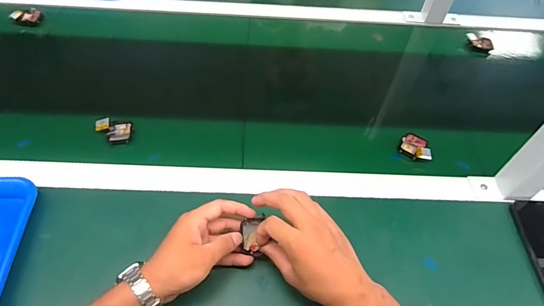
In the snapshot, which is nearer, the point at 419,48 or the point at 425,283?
the point at 425,283

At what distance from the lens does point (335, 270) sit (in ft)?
1.237

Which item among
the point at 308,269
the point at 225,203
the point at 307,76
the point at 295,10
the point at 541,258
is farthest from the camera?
the point at 307,76

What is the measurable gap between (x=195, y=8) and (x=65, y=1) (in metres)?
0.258

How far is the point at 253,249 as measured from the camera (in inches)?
17.21

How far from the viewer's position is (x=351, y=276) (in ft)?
1.248

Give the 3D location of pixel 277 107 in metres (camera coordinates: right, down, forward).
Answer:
(0.018, -0.157, 1.315)

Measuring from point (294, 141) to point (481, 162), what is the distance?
0.282m

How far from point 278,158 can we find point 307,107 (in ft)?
2.536

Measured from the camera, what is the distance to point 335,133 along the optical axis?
599mm

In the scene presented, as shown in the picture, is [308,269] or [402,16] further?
[402,16]

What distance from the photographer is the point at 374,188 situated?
0.532 m

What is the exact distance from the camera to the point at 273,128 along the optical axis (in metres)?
0.598

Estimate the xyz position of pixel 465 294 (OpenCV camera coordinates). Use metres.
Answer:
(0.231, 0.169, 0.449)

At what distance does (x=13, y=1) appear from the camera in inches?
30.71

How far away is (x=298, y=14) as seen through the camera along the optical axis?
80.1cm

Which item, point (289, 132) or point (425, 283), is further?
point (289, 132)

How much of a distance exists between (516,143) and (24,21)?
34.28 inches

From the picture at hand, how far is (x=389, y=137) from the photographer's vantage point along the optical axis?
0.595m

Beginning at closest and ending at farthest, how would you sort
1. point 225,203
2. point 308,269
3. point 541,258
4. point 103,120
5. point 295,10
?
point 308,269 → point 225,203 → point 541,258 → point 103,120 → point 295,10

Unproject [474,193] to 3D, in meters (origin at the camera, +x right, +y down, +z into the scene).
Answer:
(0.287, 0.057, 0.537)

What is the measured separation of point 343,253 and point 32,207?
37.8cm
